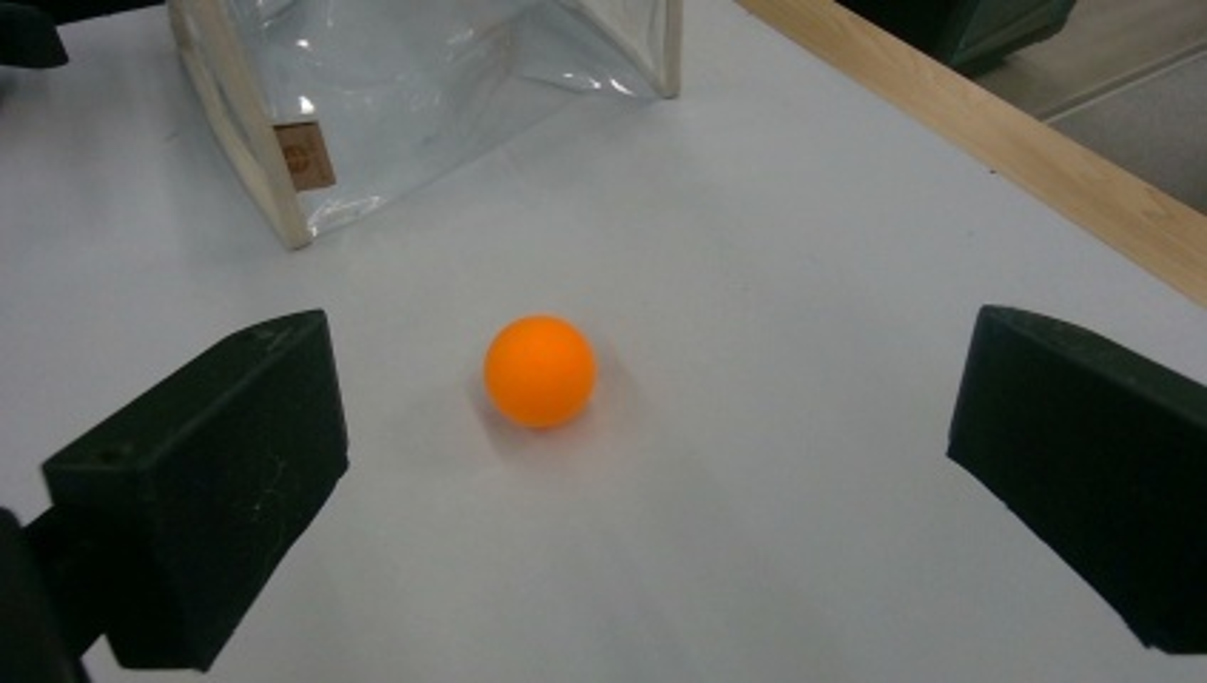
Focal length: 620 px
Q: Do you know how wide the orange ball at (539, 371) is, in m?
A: 0.04 m
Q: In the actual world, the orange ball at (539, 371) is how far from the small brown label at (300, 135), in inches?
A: 6 in
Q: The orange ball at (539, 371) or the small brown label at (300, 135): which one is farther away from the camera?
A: the small brown label
